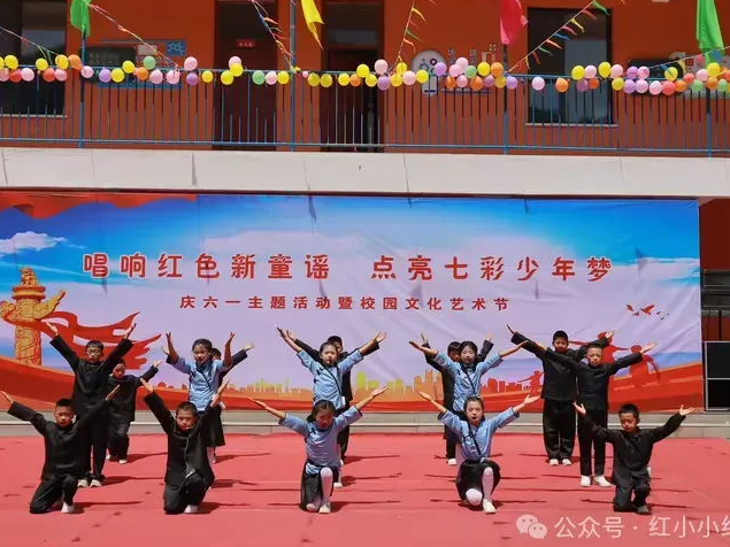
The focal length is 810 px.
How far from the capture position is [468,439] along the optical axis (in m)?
7.02

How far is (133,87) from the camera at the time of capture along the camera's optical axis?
13.2 metres

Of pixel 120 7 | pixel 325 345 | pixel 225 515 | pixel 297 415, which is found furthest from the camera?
pixel 120 7

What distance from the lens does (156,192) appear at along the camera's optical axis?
11.7 metres

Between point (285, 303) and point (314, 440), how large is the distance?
502cm

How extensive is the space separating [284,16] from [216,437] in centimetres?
819

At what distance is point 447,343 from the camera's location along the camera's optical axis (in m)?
11.8

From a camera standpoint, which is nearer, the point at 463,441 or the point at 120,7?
the point at 463,441

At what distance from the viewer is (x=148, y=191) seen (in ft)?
38.5

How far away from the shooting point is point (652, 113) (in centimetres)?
1381

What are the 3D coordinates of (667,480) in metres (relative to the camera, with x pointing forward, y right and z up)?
(8.29, 3.10, -2.13)

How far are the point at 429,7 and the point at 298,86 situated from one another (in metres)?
2.68

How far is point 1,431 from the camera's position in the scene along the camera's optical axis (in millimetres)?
11298

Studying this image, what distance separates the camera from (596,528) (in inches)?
249

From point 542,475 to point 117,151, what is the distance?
7344 millimetres

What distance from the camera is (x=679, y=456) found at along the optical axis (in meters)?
9.81

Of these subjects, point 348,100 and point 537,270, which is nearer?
point 537,270

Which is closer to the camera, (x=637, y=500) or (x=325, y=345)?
(x=637, y=500)

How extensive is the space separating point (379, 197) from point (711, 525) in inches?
265

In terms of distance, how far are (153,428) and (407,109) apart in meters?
6.69

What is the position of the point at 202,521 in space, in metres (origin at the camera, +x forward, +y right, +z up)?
(6.54, -1.31, -2.00)

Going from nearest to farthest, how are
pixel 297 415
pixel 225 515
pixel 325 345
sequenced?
pixel 225 515, pixel 325 345, pixel 297 415

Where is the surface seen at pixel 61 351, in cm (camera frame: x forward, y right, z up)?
(817, -307, -78)
